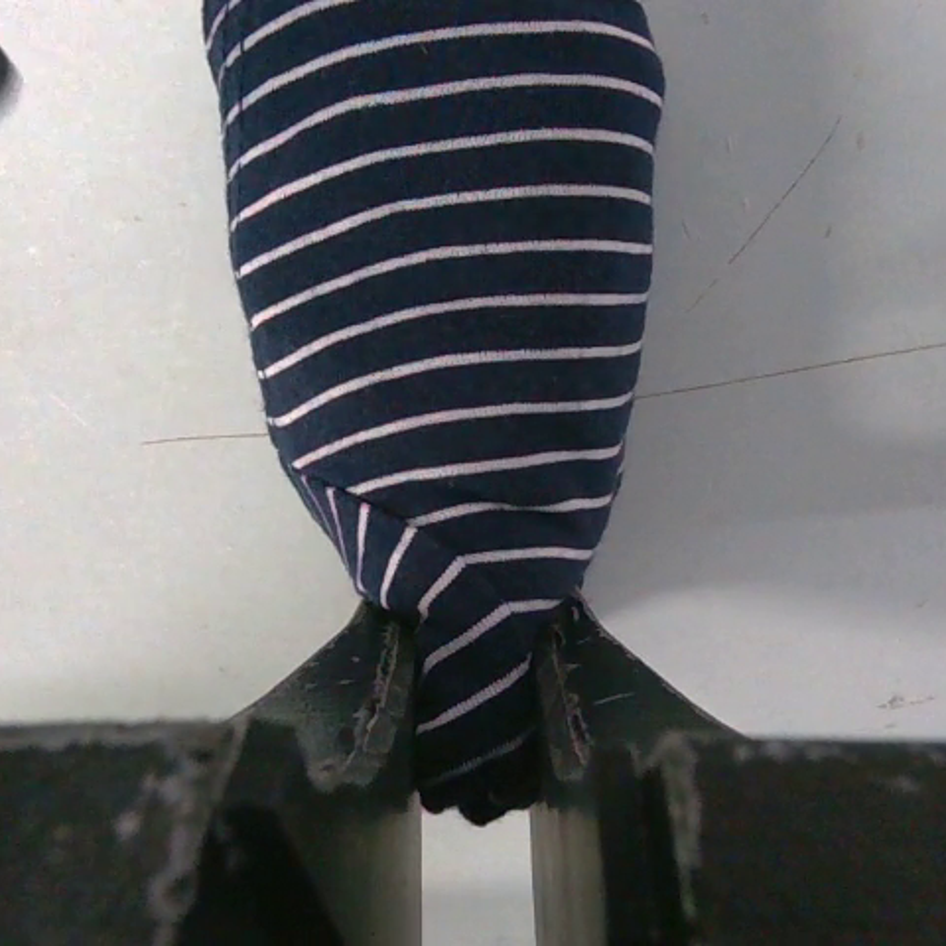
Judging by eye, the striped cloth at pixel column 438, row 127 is 0.101 m from the camera.
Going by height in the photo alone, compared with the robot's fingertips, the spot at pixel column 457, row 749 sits lower.
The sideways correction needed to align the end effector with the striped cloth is 0.005 m left.
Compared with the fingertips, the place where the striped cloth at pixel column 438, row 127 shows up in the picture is higher.
